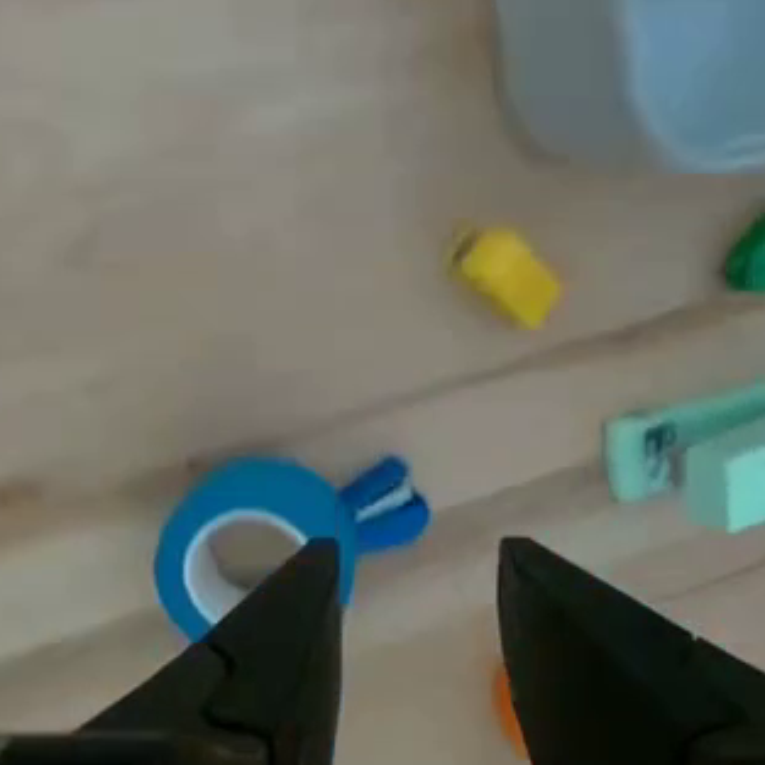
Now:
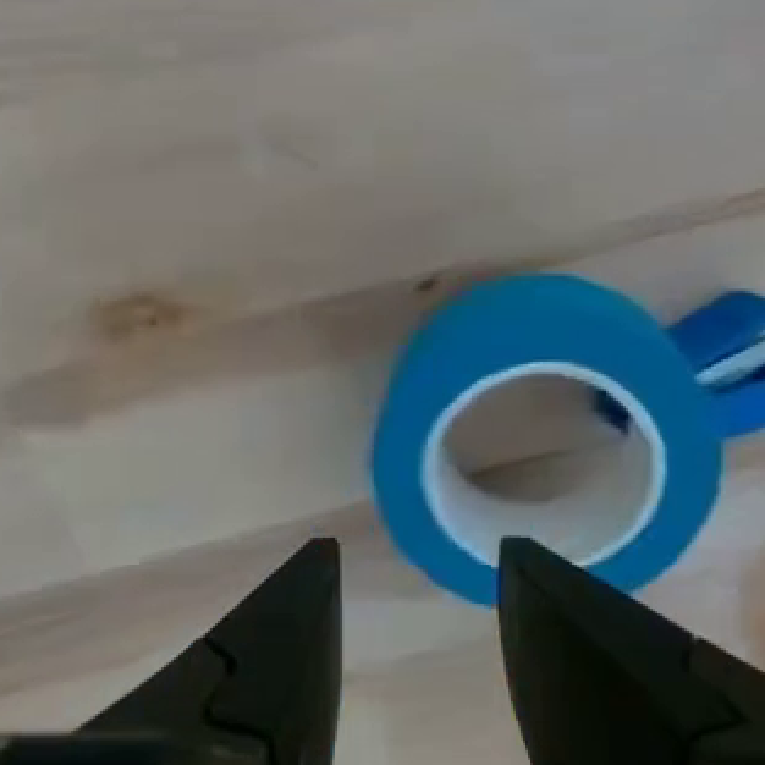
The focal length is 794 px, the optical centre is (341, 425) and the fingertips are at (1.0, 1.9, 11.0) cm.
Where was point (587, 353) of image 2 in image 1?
[280, 503]
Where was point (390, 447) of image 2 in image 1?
[157, 566]
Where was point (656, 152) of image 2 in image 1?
[321, 380]
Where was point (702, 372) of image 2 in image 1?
[361, 511]
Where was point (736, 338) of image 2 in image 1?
[379, 487]
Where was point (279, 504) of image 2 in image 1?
[104, 609]
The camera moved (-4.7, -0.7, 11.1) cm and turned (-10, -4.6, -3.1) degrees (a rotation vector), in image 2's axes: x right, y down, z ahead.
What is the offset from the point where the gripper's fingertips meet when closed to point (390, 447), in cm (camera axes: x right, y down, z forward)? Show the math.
Match in image 1: (157, 566)
Lens distortion: small
Without the rotation = (157, 566) rotated by (10, 4.6, 3.1) degrees = (222, 417)
Parallax in x = 222 - 390 = -168 px
Pixels from centre = 222 - 341 = -119 px
Depth = (focal length * move right - pixels from centre * move ahead) / parallax = (794 * (-4.7) - (-119) * 11.1) / (-168) = (-3731.8 - (-1320.9)) / (-168) = -2410.9 / (-168) = 14.4 cm
Right of the camera = (x - centre x) * depth / focal length = (390 - 341) * 14.4 / 794 = 0.9 cm
Down from the camera = (y - centre y) * depth / focal length = (447 - 425) * 14.4 / 794 = 0.4 cm
From the fingertips = (right, down, depth) - fingertips = (0.9, 0.4, 14.4) - (1.0, 1.9, 11.0) = (-0.1, -1.5, 3.4) cm
If I closed now, would that point be between the fingertips? no
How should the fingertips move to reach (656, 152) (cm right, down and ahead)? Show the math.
Match in image 1: (321, 380)
Lens distortion: small
Without the rotation = (321, 380) rotated by (10, 4.6, 3.1) degrees = (392, 239)
Parallax in x = 392 - 656 = -264 px
Pixels from centre = 392 - 341 = 51 px
Depth = (focal length * move right - pixels from centre * move ahead) / parallax = (794 * (-4.7) - 51 * 11.1) / (-264) = (-3731.8 - 566.1) / (-264) = -4297.9 / (-264) = 16.3 cm
Right of the camera = (x - centre x) * depth / focal length = (656 - 341) * 16.3 / 794 = 6.5 cm
Down from the camera = (y - centre y) * depth / focal length = (152 - 425) * 16.3 / 794 = -5.6 cm
From the fingertips = (right, down, depth) - fingertips = (6.5, -5.6, 16.3) - (1.0, 1.9, 11.0) = (5.5, -7.5, 5.3) cm
If I closed now, would that point be between the fingertips? no
